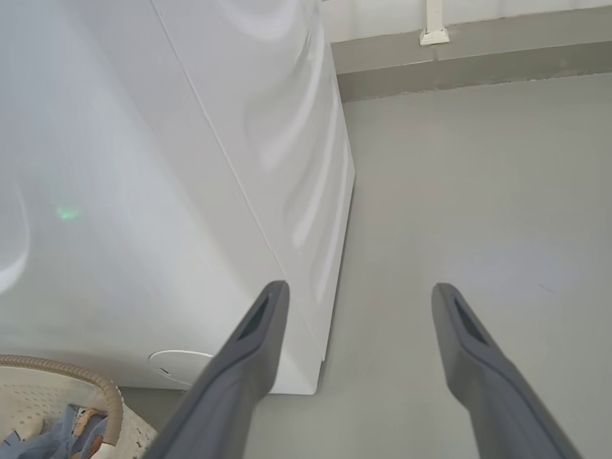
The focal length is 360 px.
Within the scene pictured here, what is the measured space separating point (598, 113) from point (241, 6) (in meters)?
0.695

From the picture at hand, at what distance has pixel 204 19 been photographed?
0.711 ft

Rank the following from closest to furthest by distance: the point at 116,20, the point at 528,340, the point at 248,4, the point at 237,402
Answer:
the point at 237,402 → the point at 116,20 → the point at 248,4 → the point at 528,340

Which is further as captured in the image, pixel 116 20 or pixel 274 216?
pixel 274 216

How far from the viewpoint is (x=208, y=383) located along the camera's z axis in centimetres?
7.1

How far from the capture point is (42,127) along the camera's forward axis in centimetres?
17.9

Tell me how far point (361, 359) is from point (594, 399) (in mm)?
237

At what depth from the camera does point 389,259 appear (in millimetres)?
516

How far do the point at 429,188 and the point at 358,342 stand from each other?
0.996 feet

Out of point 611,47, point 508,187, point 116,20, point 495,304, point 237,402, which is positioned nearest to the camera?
point 237,402

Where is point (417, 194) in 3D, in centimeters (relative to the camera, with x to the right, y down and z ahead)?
(19.1, -6.0, 59.6)

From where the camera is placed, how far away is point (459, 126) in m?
0.696

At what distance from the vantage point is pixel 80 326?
337 mm

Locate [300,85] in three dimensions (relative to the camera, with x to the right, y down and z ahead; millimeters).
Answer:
(-5, -150, 379)

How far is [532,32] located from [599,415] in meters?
0.813

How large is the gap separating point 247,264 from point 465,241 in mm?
361

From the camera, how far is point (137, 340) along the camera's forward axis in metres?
0.341

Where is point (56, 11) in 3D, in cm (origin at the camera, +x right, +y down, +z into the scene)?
(-9.1, -7.9, 13.8)

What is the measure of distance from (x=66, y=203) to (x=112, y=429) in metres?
0.199

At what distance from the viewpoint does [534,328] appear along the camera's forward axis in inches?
14.87

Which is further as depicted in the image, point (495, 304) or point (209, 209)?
point (495, 304)

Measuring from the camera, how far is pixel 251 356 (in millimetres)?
77

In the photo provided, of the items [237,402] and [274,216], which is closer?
[237,402]
